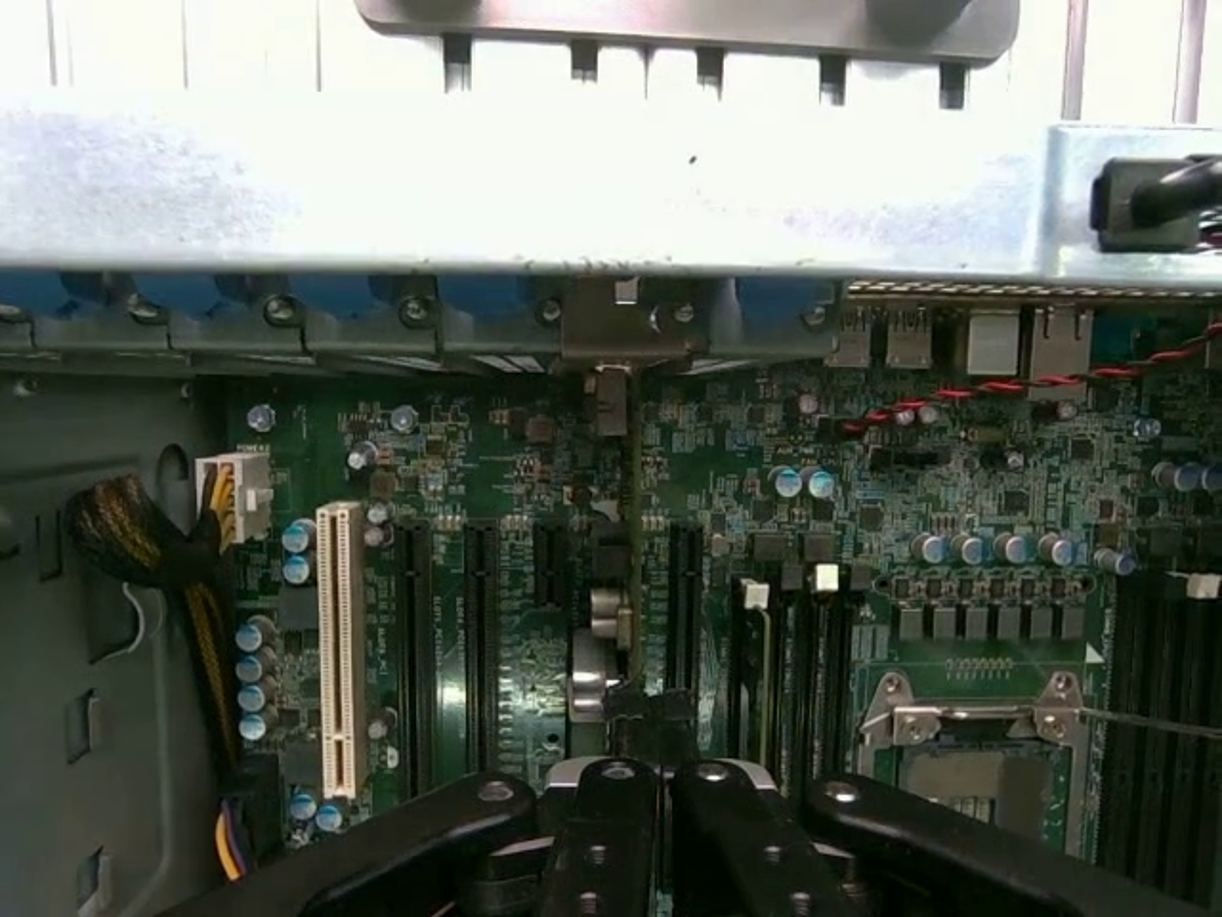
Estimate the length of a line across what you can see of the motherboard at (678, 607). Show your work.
Actual span ≈ 27.3 cm
Endpoints: (238, 601), (1114, 613)
Span in the image = √((1114 - 238)² + (613 - 601)²) = 876 px
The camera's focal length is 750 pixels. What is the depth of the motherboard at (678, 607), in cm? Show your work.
Distance from the camera = focal length · actual span / span in the image = 750 · 27.3 / 876 = 23.4 cm
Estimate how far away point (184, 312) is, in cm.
10.6
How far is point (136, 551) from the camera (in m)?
0.155
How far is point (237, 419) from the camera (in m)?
0.220
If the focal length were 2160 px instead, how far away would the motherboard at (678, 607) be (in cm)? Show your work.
Distance from the camera = focal length · actual span / span in the image = 2160 · 27.3 / 876 = 67.3 cm
